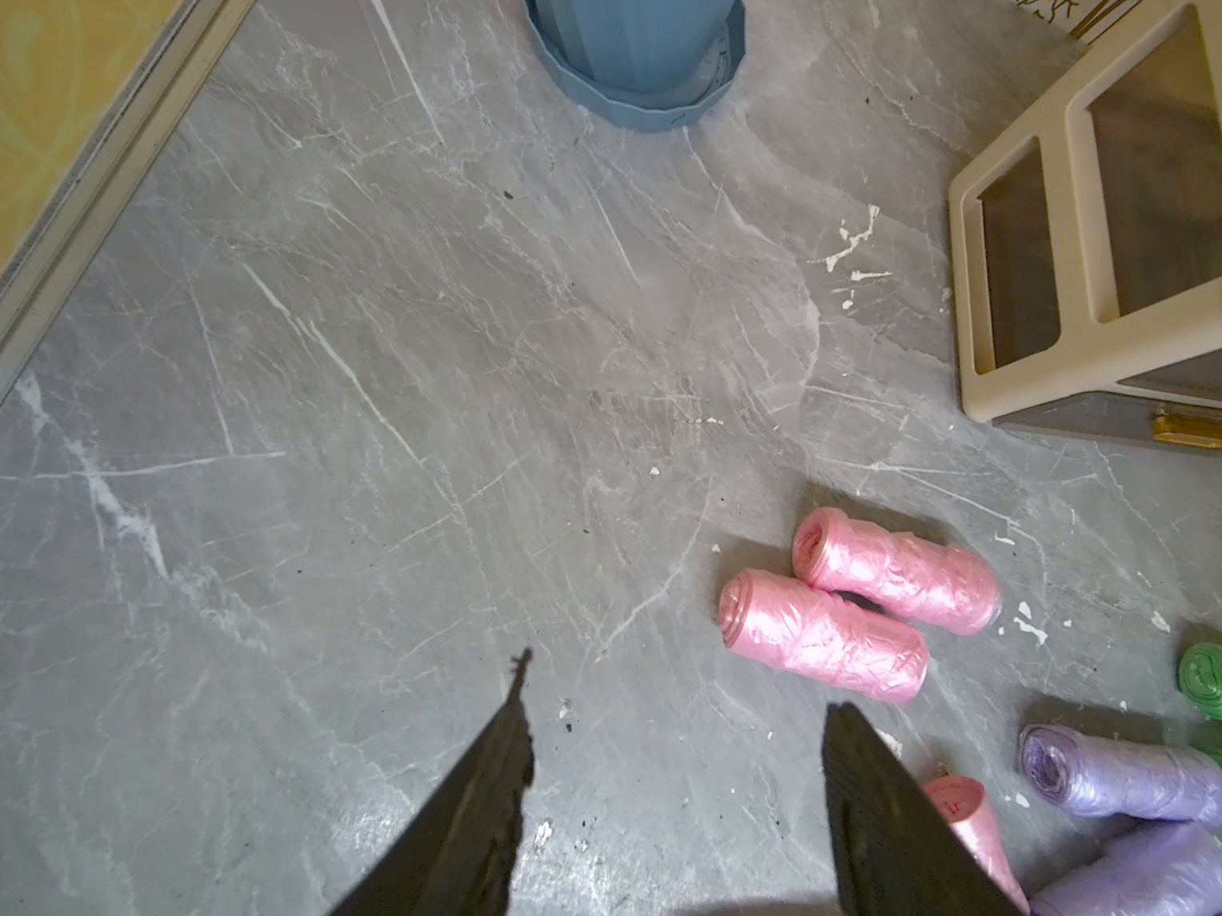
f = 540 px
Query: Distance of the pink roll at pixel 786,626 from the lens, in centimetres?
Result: I'd estimate 24.9 centimetres.
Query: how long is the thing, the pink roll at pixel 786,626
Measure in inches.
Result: About 4.1 inches.
